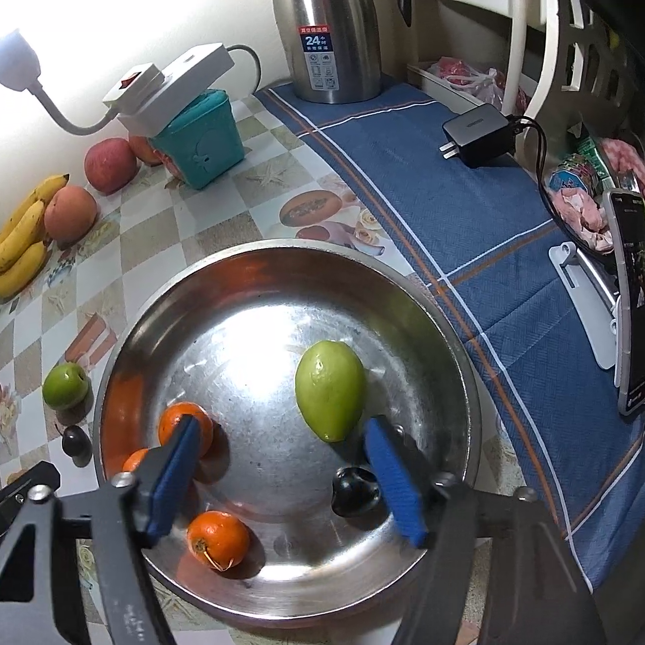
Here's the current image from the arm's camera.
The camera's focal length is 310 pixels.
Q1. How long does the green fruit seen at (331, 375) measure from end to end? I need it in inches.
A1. 2.1 inches.

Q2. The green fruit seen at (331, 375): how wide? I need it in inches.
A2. 1.4 inches.

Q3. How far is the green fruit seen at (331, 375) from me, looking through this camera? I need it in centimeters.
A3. 14.9 centimeters.

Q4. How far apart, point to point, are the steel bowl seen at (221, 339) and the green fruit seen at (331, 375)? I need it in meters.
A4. 0.092 meters.

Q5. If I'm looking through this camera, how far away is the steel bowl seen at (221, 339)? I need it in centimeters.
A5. 21.0 centimeters.

